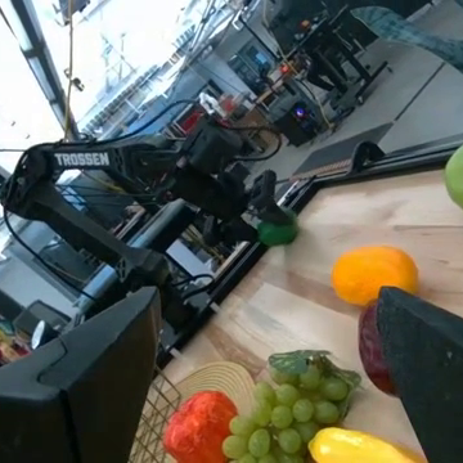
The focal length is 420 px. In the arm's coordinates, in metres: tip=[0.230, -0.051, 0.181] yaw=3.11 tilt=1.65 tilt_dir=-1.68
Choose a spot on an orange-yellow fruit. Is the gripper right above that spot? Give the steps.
Orange-yellow fruit: at (372, 268)
Spot straight below the gripper: below the image
Error right in the image ~ 0.024 m
Error up in the image ~ 0.259 m
Image right, in the arm's axes = (cos(yaw), sin(yaw)) = (cos(3.11), sin(3.11)) = (-1.000, 0.032)
Image up, in the arm's axes = (-sin(yaw), cos(yaw)) = (-0.032, -1.000)
Move = error right * image right + error up * image up = 0.024 * (-1.000, 0.032) + 0.259 * (-0.032, -1.000) = (-0.032, -0.258) m
Goal = tip + move = (0.230, -0.051) + (-0.032, -0.258) = (0.198, -0.309) m
Distance to move = sqrt((-0.032)**2 + (-0.258)**2) = 0.260 m
Lined up (within 0.02 m)? 0.260 >= 0.02, so no
